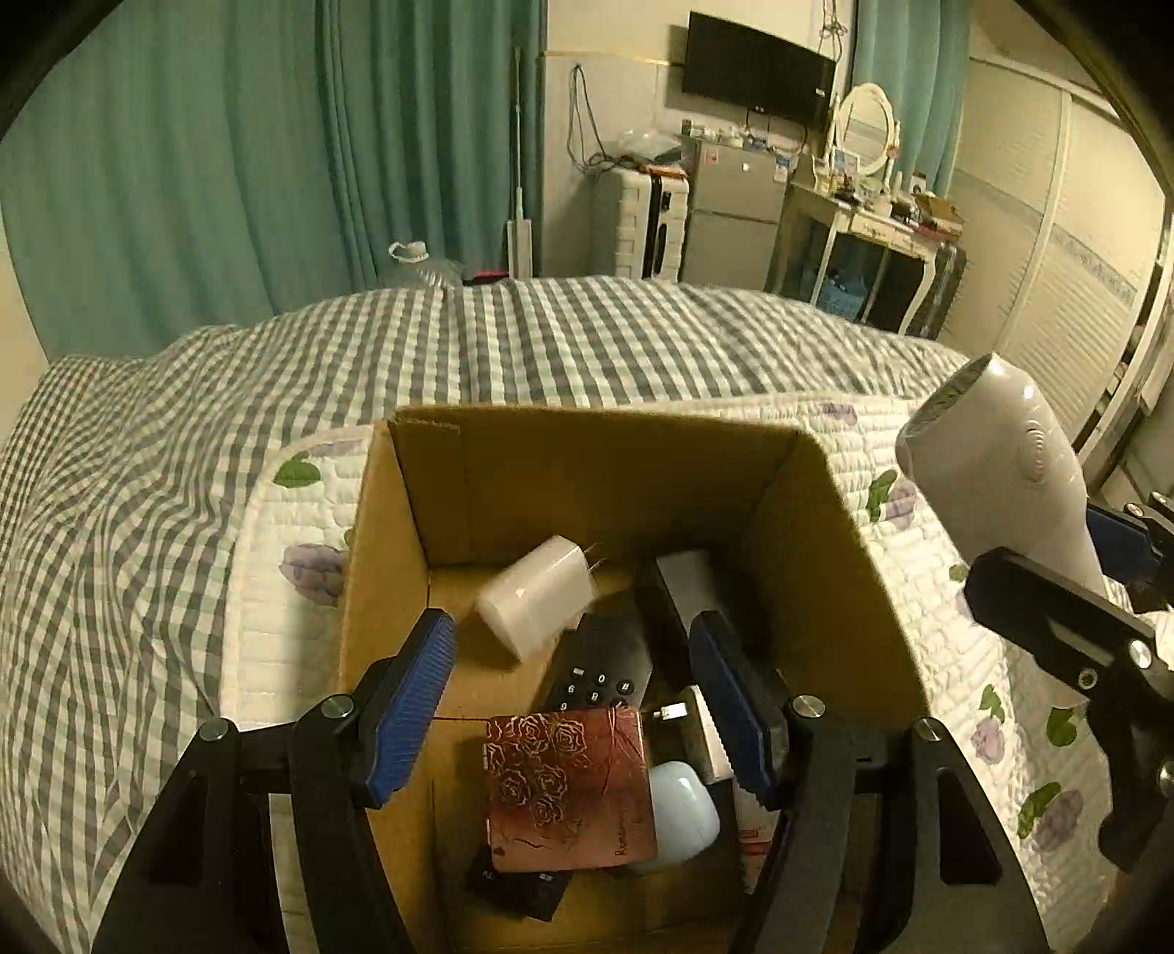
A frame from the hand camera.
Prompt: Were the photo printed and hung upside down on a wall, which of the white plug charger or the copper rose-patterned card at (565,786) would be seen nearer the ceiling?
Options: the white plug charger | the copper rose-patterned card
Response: the copper rose-patterned card

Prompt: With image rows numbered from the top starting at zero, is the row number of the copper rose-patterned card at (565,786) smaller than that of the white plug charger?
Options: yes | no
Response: no

